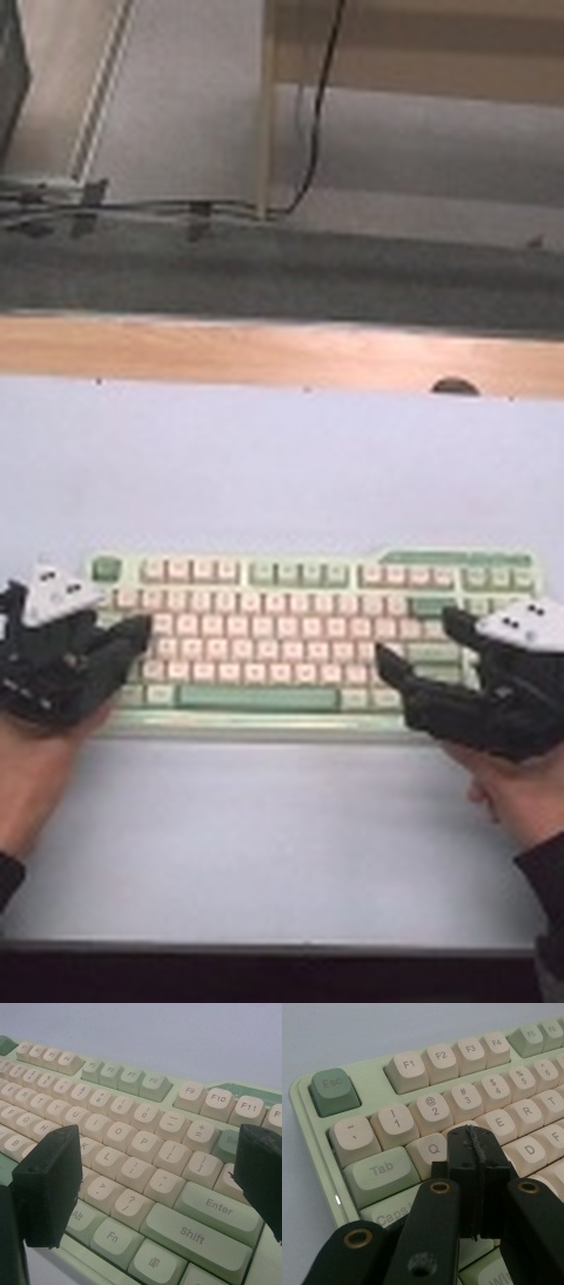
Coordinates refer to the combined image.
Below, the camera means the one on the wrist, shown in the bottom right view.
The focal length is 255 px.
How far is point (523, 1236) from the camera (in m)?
0.06
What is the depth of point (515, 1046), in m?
0.16
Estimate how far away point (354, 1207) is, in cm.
9.7
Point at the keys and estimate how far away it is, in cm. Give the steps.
Location: (522, 1120)
Opposite edges: (519, 1102), (533, 1130)
Apparent size = sqrt((533 - 519)**2 + (1130 - 1102)**2) = 31 px
True size ~ 1.6 cm
Depth = focal length * true size / apparent size = 255 * 1.6 / 31 = 13.2 cm
